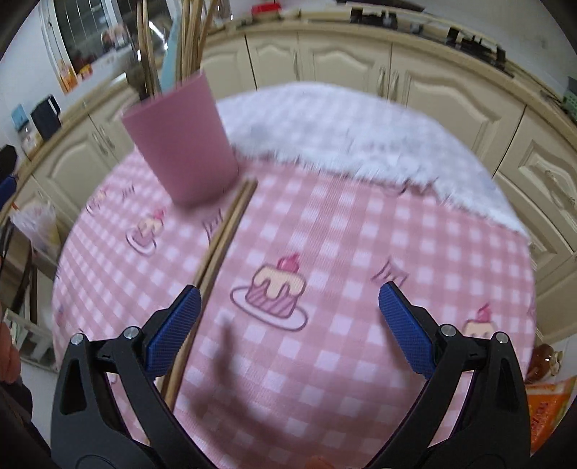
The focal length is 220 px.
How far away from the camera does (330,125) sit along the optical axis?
0.249 m

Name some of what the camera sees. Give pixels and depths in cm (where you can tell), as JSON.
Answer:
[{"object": "cup", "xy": [182, 144], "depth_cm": 15.2}, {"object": "orange packet", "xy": [545, 411]}, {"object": "loose chopsticks", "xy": [216, 253], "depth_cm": 16.6}]

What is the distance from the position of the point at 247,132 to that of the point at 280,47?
840 millimetres

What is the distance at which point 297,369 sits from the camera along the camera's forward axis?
0.114 metres

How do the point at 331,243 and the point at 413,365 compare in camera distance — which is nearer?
the point at 413,365

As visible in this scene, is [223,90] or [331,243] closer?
[331,243]

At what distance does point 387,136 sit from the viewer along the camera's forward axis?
8.77 inches

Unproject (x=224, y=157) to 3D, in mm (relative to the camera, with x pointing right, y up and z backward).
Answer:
(-61, 61, -195)

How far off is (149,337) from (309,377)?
9.4 centimetres

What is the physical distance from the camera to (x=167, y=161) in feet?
0.519

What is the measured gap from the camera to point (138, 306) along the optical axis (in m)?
0.146

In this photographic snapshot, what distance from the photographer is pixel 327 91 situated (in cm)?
30.9

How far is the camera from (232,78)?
1.002 metres

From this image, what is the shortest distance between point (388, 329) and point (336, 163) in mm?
152

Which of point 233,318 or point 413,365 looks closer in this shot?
point 413,365

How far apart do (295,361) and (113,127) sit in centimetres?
116.3

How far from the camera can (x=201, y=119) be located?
15.3 cm

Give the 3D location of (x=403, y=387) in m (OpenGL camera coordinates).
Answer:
(0.069, -0.101, -0.095)
